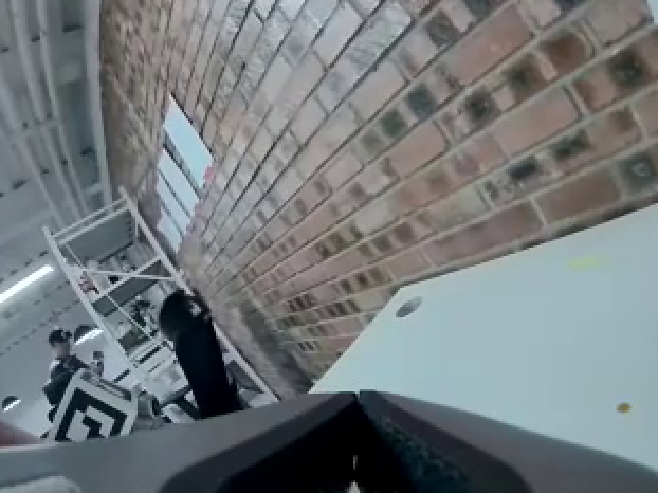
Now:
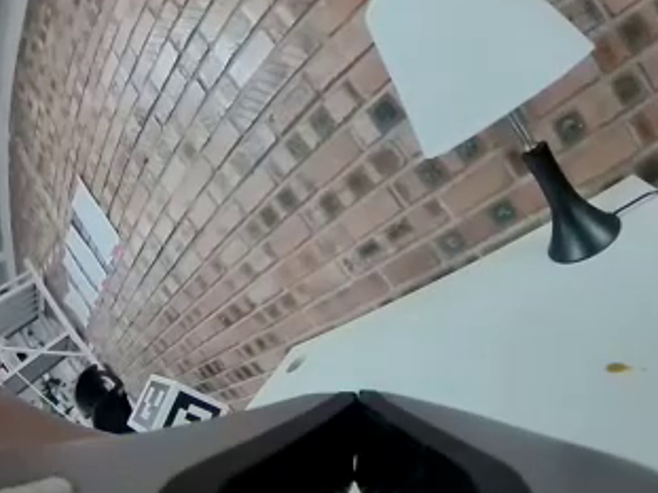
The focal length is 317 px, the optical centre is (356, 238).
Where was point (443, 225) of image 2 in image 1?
[631, 145]
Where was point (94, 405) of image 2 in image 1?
[178, 329]
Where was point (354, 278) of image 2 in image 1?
[496, 208]
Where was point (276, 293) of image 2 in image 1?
[389, 221]
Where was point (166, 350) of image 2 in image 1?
[255, 279]
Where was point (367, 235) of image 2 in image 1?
[524, 152]
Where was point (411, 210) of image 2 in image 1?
[592, 120]
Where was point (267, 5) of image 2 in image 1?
out of view
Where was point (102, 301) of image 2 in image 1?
[193, 227]
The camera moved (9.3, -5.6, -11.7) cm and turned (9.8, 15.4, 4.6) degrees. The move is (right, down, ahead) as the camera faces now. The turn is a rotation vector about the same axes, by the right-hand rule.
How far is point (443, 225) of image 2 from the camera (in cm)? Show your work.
Match in image 1: (631, 145)
Lens distortion: too large to triangulate
Depth ≈ 53.4 cm
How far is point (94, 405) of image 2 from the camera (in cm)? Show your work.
Match in image 1: (178, 329)
Lens distortion: too large to triangulate
Depth ≈ 97.0 cm
